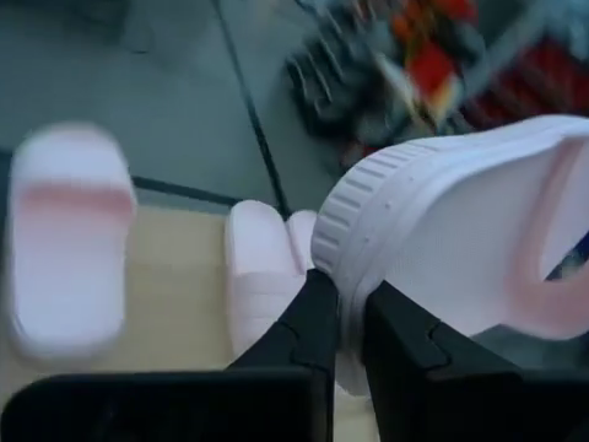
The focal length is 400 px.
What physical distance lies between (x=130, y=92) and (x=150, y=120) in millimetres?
232

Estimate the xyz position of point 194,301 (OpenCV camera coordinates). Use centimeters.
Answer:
(-10.1, 8.2, 40.8)

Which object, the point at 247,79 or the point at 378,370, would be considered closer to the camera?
the point at 378,370

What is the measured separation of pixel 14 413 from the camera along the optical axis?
0.037m

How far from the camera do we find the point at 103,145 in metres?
0.402

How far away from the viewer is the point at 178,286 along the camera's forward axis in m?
0.410

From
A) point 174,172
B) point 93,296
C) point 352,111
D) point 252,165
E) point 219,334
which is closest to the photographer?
point 93,296

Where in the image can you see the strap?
[538, 243]

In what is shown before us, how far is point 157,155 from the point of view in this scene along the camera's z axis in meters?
2.137

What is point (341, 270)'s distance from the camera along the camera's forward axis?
0.096 meters

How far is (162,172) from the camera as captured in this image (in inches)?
81.56

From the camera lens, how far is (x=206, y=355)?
14.72 inches

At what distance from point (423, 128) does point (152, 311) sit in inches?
88.18

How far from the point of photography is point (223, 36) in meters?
3.607

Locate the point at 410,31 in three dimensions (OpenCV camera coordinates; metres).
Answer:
(0.808, -1.318, 2.730)

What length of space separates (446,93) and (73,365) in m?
2.684

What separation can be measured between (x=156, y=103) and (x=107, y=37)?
1.973 feet

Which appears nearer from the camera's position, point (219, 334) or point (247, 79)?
point (219, 334)
